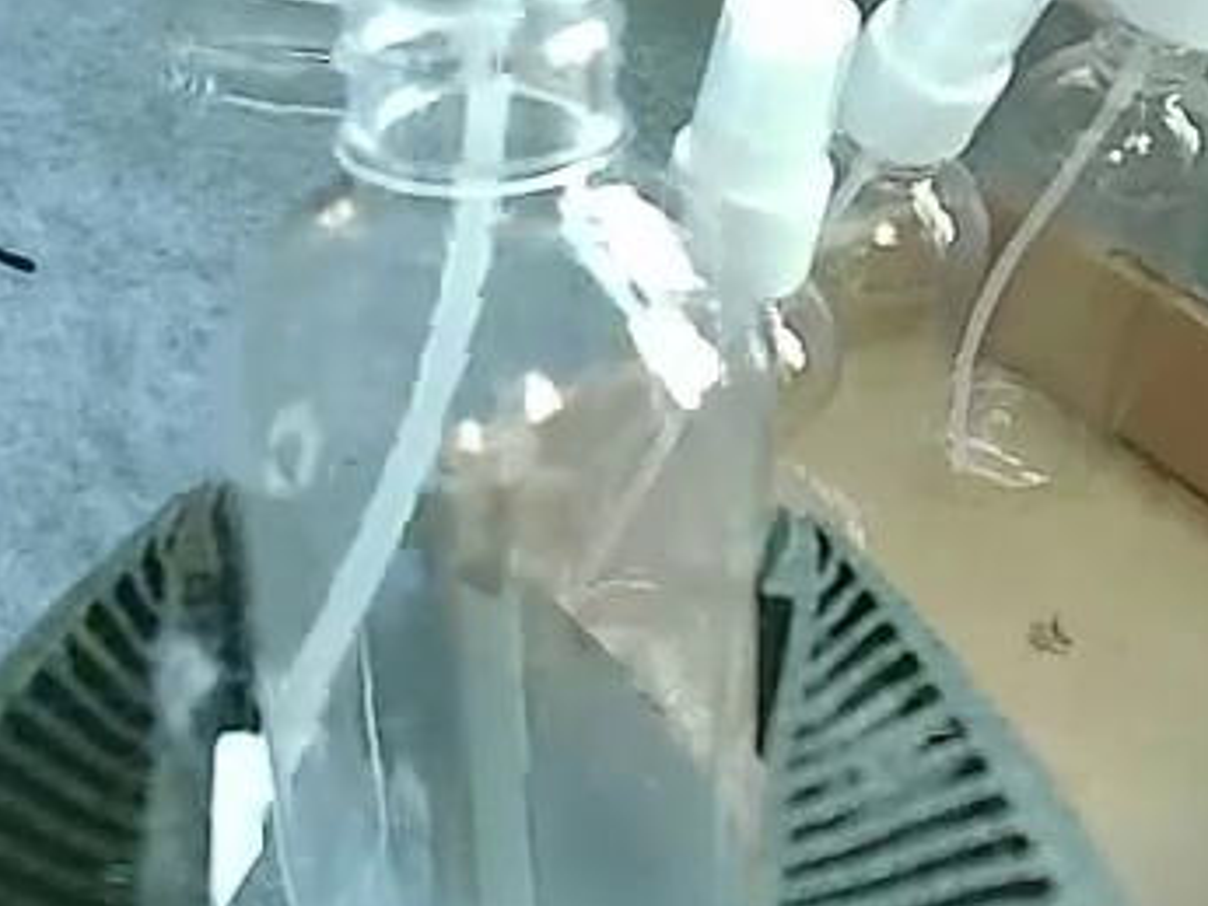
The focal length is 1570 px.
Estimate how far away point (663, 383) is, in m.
0.107
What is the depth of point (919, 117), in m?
0.235
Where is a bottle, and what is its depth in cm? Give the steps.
Pixel: (516, 757)
Endpoints: (236, 507), (765, 507)
Apparent span = 765 - 236 = 529 px
True span: about 3.8 cm
Distance from the camera = focal length * true span / apparent span = 1570 * 3.8 / 529 = 11.3 cm
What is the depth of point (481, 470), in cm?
10.6
